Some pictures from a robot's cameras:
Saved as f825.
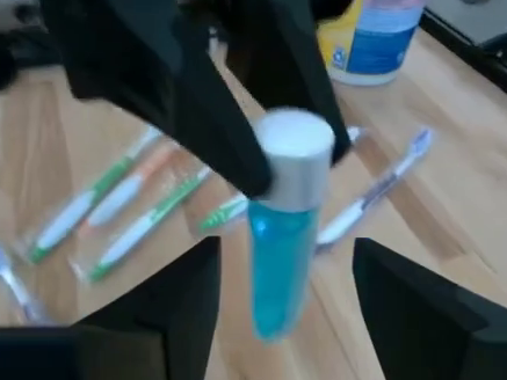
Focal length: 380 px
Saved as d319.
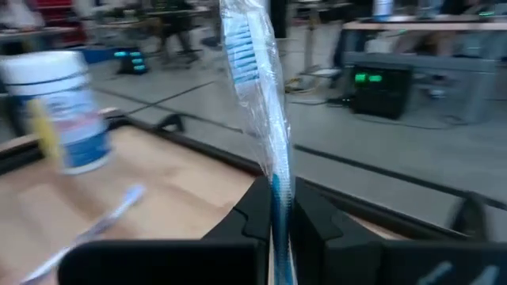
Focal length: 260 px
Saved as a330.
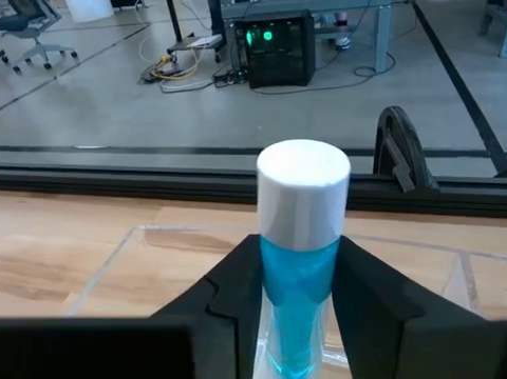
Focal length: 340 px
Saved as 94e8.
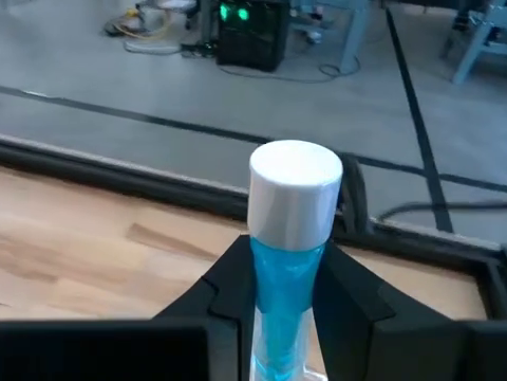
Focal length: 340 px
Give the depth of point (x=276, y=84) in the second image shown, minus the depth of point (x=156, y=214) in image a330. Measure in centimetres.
-17.5 centimeters
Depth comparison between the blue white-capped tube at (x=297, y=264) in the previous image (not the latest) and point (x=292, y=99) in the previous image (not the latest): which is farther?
Point (x=292, y=99) in the previous image (not the latest)
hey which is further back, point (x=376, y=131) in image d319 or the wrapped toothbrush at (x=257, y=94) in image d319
Point (x=376, y=131) in image d319
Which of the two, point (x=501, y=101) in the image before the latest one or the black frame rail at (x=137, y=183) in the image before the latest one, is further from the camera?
Point (x=501, y=101) in the image before the latest one
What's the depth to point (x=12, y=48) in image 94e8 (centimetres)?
260.0 centimeters
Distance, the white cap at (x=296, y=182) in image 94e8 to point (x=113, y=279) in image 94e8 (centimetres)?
22.7 centimeters
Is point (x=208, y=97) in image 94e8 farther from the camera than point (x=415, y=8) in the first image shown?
Yes
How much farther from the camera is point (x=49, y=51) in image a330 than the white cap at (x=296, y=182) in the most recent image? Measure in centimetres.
430.4 centimeters
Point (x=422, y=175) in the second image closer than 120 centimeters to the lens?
No
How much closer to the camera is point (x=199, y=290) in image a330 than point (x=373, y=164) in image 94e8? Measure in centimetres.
183.9 centimeters
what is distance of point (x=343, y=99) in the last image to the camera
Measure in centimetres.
246.5 centimeters
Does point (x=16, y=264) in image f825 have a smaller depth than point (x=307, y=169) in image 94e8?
No
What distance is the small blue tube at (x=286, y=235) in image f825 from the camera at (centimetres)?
11.2 centimeters
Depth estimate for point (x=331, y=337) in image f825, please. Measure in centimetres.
25.4 centimeters
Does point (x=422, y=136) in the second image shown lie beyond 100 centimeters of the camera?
Yes
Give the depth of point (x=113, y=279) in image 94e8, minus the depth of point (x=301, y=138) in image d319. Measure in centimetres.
-209.0 centimeters
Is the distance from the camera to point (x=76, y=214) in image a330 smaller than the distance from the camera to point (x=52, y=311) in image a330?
No
